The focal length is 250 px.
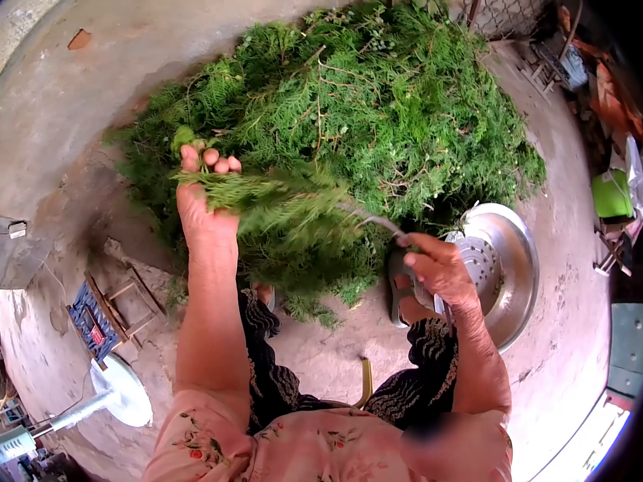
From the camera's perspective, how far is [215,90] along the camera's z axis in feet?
1.494

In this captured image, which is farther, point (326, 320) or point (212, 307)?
point (326, 320)

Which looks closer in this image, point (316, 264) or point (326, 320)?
point (316, 264)

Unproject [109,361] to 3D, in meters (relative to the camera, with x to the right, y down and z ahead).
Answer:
(-0.829, 0.498, 0.623)

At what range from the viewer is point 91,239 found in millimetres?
703

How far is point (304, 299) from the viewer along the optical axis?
717 millimetres

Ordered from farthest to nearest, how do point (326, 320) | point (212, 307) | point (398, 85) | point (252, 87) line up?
point (326, 320)
point (252, 87)
point (398, 85)
point (212, 307)

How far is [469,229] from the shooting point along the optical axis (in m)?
0.735

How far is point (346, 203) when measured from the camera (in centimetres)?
31.3

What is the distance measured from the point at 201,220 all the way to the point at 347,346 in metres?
0.629

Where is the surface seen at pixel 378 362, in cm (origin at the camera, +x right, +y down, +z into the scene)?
(19.3, 38.8, 71.2)

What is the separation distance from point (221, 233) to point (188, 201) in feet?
0.162

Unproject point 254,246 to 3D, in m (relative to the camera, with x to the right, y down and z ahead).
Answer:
(-0.139, 0.012, 0.502)

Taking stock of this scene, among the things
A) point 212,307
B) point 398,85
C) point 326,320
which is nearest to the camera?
point 212,307

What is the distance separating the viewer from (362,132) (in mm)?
456

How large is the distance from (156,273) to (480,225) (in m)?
1.125

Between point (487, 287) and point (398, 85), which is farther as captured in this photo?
point (487, 287)

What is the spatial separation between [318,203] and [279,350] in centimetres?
58.8

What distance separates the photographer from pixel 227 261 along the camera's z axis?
0.253 metres

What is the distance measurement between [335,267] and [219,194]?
416 mm

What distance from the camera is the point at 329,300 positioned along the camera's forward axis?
2.392 ft

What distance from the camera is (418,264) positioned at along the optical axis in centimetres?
31.0

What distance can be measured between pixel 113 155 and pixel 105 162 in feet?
0.182
